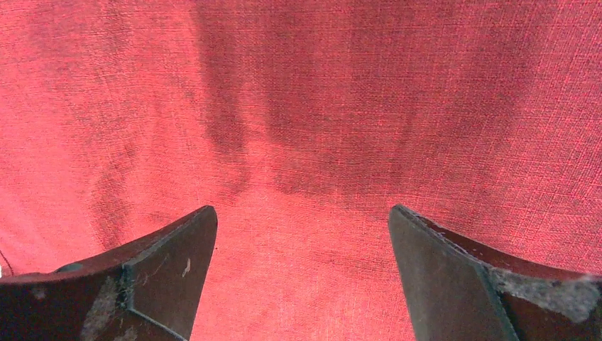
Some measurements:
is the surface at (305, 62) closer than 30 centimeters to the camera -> yes
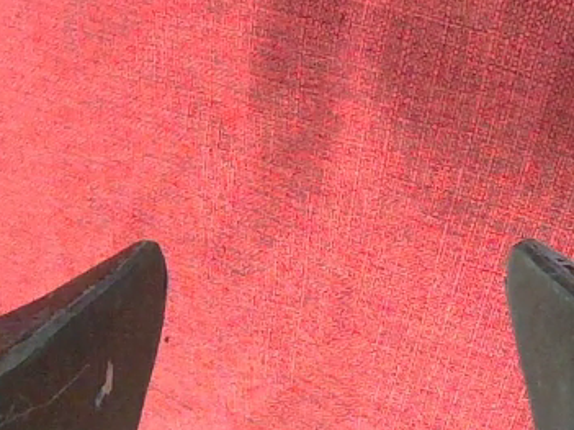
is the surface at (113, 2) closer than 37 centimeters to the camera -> yes
